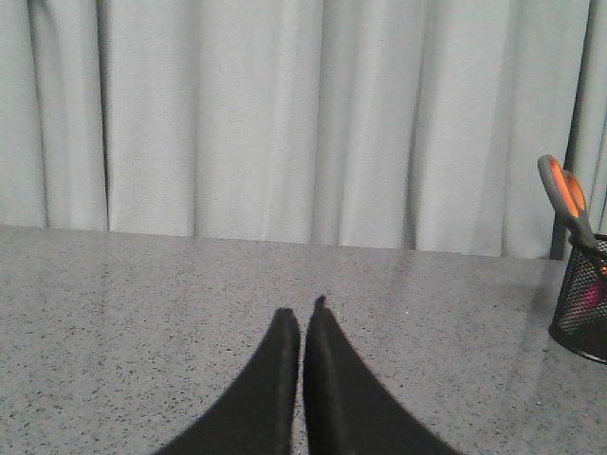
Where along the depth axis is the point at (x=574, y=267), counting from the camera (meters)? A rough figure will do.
Roughly 0.43 meters.
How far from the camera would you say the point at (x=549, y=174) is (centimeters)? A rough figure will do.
Roughly 43 centimeters from the viewpoint.
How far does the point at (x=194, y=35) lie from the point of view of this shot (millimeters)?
Estimated at 575 millimeters.
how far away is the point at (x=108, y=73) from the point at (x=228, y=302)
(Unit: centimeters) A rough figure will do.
Approximately 32 centimeters.
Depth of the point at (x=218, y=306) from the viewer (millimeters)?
432 millimeters or so.
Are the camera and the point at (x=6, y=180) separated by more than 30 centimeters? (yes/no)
Yes
